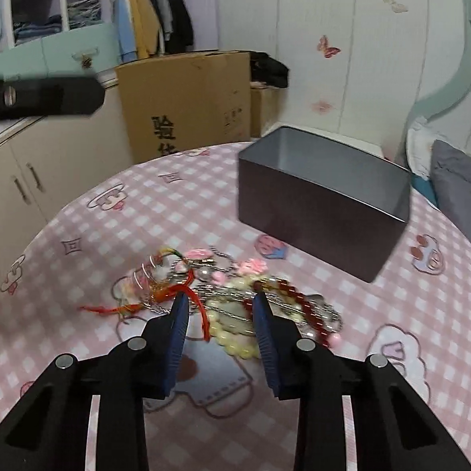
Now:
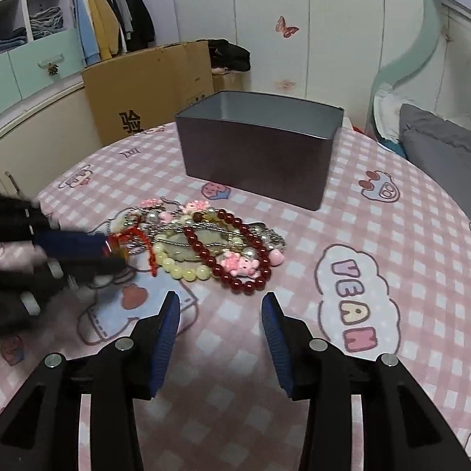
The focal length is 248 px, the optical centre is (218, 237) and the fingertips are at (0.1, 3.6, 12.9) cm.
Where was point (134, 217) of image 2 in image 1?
[182, 270]
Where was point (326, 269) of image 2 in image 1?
[376, 352]
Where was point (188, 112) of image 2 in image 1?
[249, 153]
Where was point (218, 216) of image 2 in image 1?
[279, 287]
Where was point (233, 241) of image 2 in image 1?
[292, 317]
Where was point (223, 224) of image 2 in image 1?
[283, 297]
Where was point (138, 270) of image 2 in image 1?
[187, 339]
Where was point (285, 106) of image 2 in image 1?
[346, 158]
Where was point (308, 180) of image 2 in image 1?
[370, 252]
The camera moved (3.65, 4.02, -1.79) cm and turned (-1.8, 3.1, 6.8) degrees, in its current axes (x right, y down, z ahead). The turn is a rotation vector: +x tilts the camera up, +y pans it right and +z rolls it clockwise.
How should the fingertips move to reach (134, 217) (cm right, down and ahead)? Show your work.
In image 1: (182, 270)
Lens distortion: small
With the camera's turn undone = (182, 270) rotated by (1.8, -3.1, -6.8) degrees = (172, 267)
Parallax in y = 267 - 217 = 50 px
Pixels from centre = 267 - 237 = 30 px
Depth = (focal length * move down - pixels from centre * move ahead) / parallax = (248 * 4.02 - 30 * (-1.79)) / 50 = (996.96 - (-53.7)) / 50 = 1050.66 / 50 = 21.0 cm
Right of the camera: about -7.5 cm
Down from the camera: about -1.8 cm
Offset = (right, down, depth) - fingertips = (-7.5, -1.8, 21.0) - (0.1, 3.6, 12.9) = (-7.6, -5.4, 8.1) cm
Would the fingertips close on that exact spot? no
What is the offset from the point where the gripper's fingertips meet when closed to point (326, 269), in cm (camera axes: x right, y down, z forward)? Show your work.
In image 1: (376, 352)
Lens distortion: too large to triangulate
Depth by eye: about 15.8 cm
Right of the camera: about 7.4 cm
Down from the camera: about 2.2 cm
Offset = (right, down, depth) - fingertips = (7.4, 2.2, 15.8) - (0.1, 3.6, 12.9) = (7.3, -1.4, 2.9) cm
Would the fingertips close on that exact spot? no
